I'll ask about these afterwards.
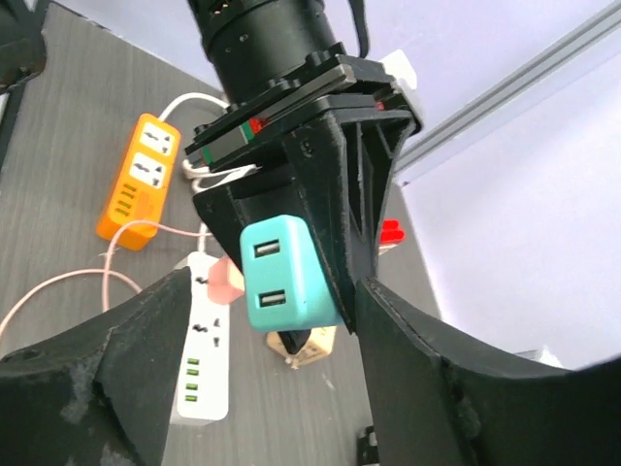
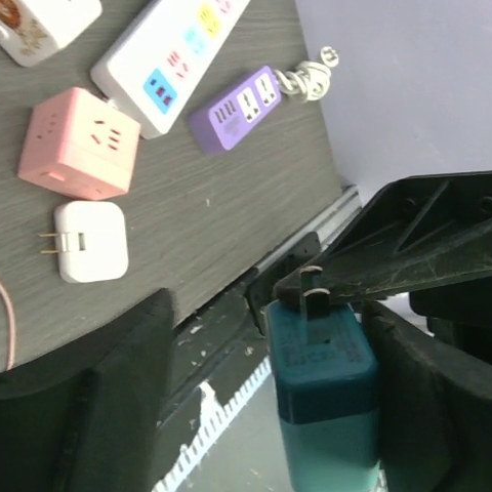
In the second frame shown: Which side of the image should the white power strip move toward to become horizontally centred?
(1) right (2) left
1

